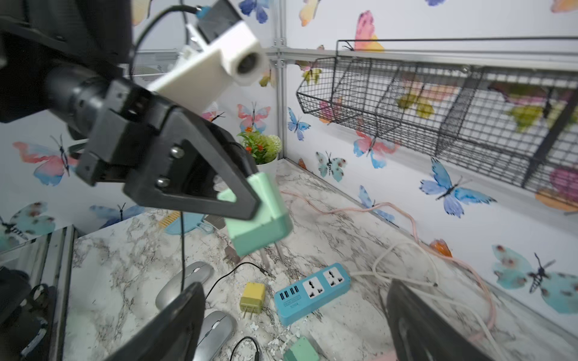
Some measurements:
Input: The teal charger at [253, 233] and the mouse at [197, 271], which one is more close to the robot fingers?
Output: the teal charger
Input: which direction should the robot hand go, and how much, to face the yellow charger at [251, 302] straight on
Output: left by 7.5 cm; down by 27.8 cm
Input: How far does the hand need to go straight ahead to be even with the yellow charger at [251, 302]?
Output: 18.2 cm
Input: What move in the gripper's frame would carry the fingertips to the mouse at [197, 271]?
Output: left by 20.5 cm; down by 27.6 cm; forward by 24.6 cm
